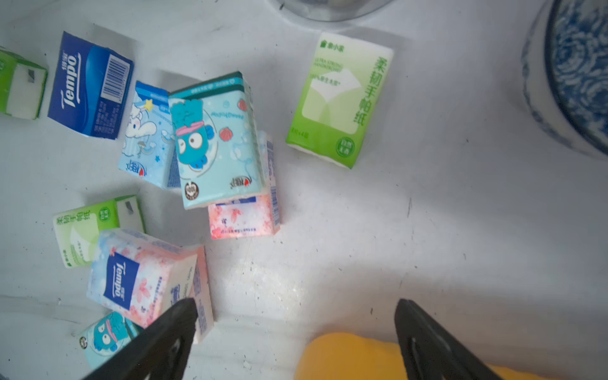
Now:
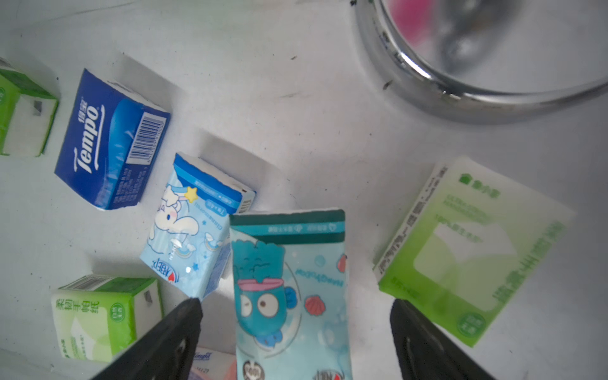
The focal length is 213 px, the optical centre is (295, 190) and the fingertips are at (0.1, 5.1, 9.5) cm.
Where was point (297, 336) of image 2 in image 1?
[217, 157]
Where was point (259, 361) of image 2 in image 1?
[194, 180]
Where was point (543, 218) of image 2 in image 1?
[372, 57]
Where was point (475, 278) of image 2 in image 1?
[340, 111]
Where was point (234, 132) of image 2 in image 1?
[181, 65]
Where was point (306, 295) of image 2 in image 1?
[220, 128]
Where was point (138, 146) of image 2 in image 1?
[109, 84]
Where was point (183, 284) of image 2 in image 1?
[151, 175]
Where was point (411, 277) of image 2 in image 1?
[302, 123]
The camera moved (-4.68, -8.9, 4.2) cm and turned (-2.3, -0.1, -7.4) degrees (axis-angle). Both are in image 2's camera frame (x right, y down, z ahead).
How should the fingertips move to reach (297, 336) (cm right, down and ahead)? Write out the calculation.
Match in image 1: (217, 157)
Lens distortion: small
Without the rotation = (217, 157) rotated by (2.3, 0.1, 7.4) degrees = (222, 138)
Parallax in y = 138 − 336 = -198 px
Pixels from centre = 138 − 190 = -52 px
Depth = (focal length × move down − pixels from centre × move ahead) ÷ parallax = (213 × (-8.9) − (-52) × 4.2) ÷ (-198) = (-1895.7 − (-218.4)) ÷ (-198) = -1677.3 ÷ (-198) = 8.5 cm
Right of the camera ≈ 0.1 cm
Down from the camera ≈ 5.4 cm
From the fingertips = (right, down, depth) − fingertips = (0.1, 5.4, 8.5) − (0.1, 5.1, 9.5) = (0.0, 0.3, -1.0) cm
Would closing now pinch that exact spot? yes
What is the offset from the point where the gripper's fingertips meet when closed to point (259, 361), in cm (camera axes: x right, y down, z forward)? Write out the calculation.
Match in image 1: (194, 180)
Lens distortion: small
Without the rotation = (194, 180) rotated by (2.3, 0.1, 7.4) degrees = (197, 158)
Parallax in y = 158 − 361 = -203 px
Pixels from centre = 158 − 190 = -32 px
Depth = (focal length × move down − pixels from centre × move ahead) ÷ parallax = (213 × (-8.9) − (-32) × 4.2) ÷ (-203) = (-1895.7 − (-134.4)) ÷ (-203) = -1761.3 ÷ (-203) = 8.7 cm
Right of the camera ≈ -1.5 cm
Down from the camera ≈ 6.5 cm
From the fingertips = (right, down, depth) − fingertips = (-1.5, 6.5, 8.7) − (0.1, 5.1, 9.5) = (-1.6, 1.4, -0.8) cm
Would closing now pinch that exact spot? yes
